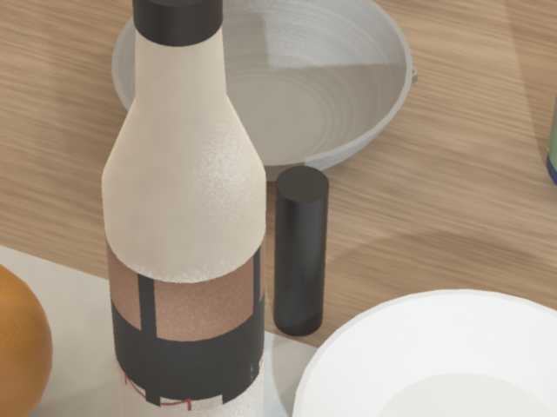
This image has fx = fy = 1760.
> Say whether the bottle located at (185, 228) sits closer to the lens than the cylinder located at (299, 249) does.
Yep
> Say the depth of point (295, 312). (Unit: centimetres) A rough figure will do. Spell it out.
Seventy-six centimetres
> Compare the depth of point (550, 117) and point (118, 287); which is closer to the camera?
Point (118, 287)
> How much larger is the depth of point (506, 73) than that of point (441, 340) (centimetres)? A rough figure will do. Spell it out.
Fourteen centimetres
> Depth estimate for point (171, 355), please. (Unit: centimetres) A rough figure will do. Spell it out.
Sixty-seven centimetres
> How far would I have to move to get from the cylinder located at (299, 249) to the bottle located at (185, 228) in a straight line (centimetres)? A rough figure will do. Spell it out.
Twelve centimetres
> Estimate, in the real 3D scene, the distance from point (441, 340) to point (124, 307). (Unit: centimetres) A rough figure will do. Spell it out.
Sixteen centimetres
